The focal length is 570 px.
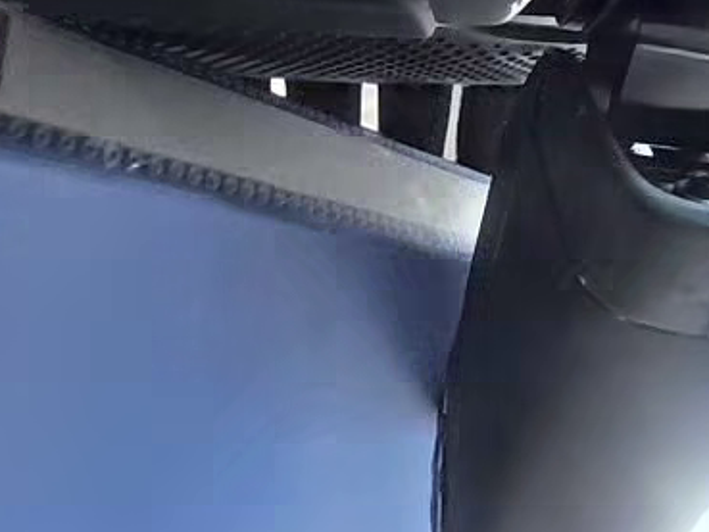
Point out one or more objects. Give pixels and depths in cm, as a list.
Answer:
- folder [72,421]: 8.1 cm

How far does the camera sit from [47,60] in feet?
0.234

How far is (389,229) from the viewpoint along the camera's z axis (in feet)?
0.274

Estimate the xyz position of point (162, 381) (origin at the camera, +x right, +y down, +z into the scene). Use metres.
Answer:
(-0.026, 0.016, 0.083)

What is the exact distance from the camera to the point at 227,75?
0.274 ft

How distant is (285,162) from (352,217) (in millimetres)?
12

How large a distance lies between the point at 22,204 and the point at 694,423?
74 mm

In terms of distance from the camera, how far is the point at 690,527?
0.205ft

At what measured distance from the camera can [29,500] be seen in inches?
3.34

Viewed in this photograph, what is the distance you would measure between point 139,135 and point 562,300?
0.173 feet

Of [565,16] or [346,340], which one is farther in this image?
[346,340]

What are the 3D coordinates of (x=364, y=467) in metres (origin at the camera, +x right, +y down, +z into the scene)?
(0.002, 0.036, 0.104)

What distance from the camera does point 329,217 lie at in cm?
8.0

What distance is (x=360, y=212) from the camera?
0.082 m

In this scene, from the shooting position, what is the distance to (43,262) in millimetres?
72

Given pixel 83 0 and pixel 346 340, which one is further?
pixel 346 340

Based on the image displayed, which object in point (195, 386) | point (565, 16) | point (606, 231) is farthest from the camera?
point (195, 386)

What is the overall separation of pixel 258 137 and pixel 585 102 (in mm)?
47
